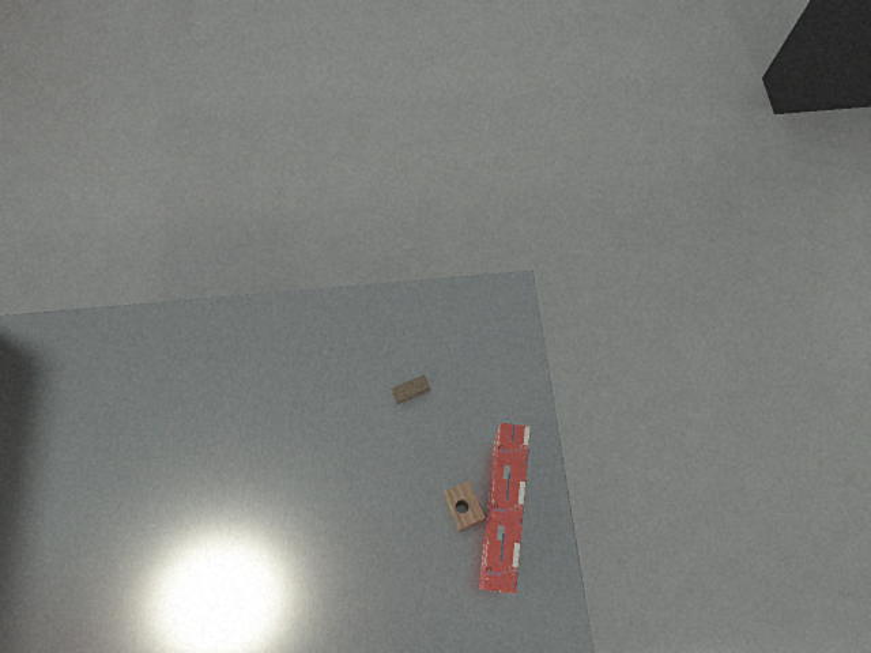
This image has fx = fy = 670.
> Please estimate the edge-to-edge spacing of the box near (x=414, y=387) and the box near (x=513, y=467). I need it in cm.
14.3
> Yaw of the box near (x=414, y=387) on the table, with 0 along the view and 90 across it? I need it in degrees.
68
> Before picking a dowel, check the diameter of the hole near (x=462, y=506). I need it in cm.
2.1
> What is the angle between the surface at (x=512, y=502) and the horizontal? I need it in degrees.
0
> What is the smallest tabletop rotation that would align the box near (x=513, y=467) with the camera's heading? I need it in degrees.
9
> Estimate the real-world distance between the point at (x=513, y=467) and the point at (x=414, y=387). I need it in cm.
25.0
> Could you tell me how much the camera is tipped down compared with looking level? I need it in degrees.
68
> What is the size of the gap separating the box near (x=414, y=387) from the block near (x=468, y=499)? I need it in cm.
17.7
